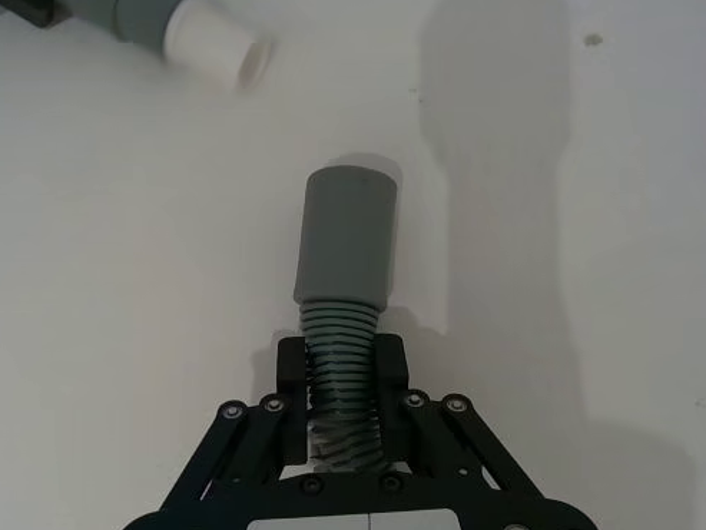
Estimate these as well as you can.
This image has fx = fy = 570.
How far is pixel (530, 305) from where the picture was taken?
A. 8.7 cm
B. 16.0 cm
B
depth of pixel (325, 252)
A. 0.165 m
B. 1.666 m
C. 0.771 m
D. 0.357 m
A
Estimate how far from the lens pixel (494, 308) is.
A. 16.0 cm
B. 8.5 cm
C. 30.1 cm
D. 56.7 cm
A
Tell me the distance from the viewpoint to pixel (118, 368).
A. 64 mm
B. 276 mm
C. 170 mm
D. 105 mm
C
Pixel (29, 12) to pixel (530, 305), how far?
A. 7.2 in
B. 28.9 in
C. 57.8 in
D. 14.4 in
A
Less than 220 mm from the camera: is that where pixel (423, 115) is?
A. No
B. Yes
B
